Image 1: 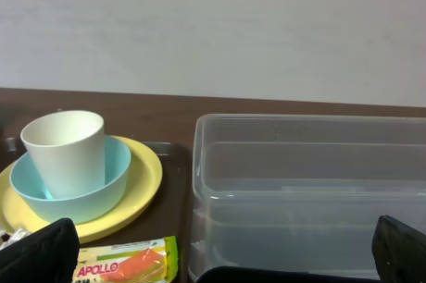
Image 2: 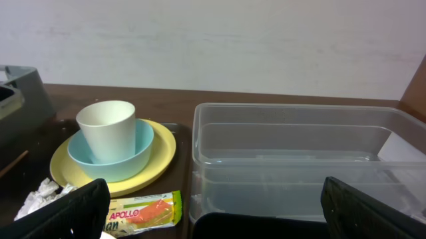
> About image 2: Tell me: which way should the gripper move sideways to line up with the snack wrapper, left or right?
left
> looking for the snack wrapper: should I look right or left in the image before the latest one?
left
